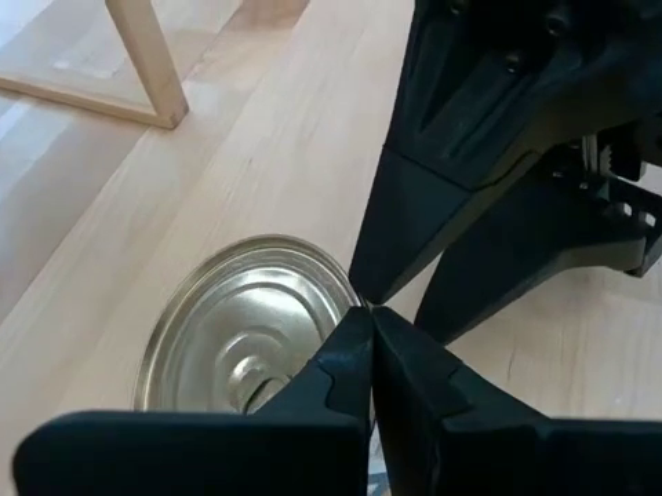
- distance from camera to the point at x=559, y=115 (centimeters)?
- 9.8 centimeters
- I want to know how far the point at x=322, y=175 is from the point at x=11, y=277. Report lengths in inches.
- 6.2 inches
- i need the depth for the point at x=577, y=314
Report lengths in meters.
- 0.193 meters
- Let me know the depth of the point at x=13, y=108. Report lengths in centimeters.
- 26.6 centimeters
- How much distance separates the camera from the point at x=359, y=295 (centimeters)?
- 13.1 centimeters
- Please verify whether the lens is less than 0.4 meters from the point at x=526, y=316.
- yes
